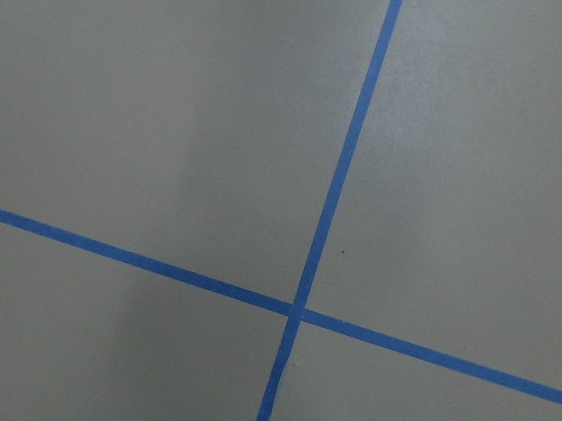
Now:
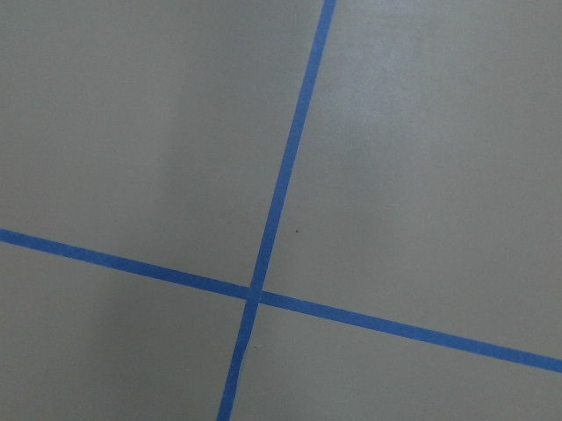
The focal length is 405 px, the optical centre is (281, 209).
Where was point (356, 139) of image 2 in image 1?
[407, 163]
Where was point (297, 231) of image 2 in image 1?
[342, 251]
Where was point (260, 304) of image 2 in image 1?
[302, 322]
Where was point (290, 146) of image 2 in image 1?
[340, 167]
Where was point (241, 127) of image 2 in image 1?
[294, 145]
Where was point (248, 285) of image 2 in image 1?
[290, 302]
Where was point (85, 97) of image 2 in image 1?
[143, 106]
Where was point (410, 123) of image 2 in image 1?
[462, 151]
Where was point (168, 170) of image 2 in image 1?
[219, 182]
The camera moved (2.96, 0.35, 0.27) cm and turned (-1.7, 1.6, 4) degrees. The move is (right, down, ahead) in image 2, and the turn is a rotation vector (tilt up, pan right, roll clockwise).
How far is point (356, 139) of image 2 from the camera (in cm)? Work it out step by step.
Match in image 1: (407, 163)
Lens distortion: small
Corrected for the turn = (407, 163) rotated by (1.7, -1.6, -4) degrees = (391, 143)
Disparity in x = 391 - 356 = 35 px
Pixels from centre = 391 - 281 = 110 px
Depth = (focal length × move right - pixels from centre × move ahead) / disparity = (405 × 2.96 - 110 × 0.27) / 35 = (1198.8 - 29.7) / 35 = 1169.1 / 35 = 33.4 cm
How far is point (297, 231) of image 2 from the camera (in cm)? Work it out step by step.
Match in image 1: (342, 251)
Lens distortion: small
Corrected for the turn = (342, 251) rotated by (1.7, -1.6, -4) degrees = (333, 235)
Disparity in x = 333 - 297 = 36 px
Pixels from centre = 333 - 281 = 52 px
Depth = (focal length × move right - pixels from centre × move ahead) / disparity = (405 × 2.96 - 52 × 0.27) / 36 = (1198.8 - 14.04) / 36 = 1184.76 / 36 = 32.9 cm
